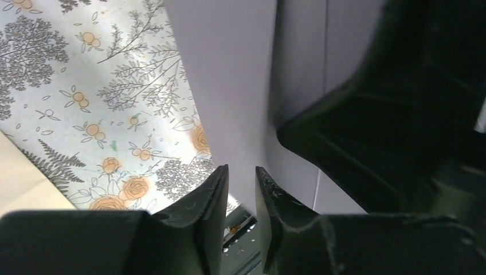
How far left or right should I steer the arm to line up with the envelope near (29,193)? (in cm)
Seen from the wrist camera, the envelope near (29,193) is offset from the fingertips by 21.2 centimetres to the left.
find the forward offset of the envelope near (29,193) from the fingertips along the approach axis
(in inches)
Only counting the approach direction, the envelope near (29,193) is forward of the fingertip plane by 1.3 inches.
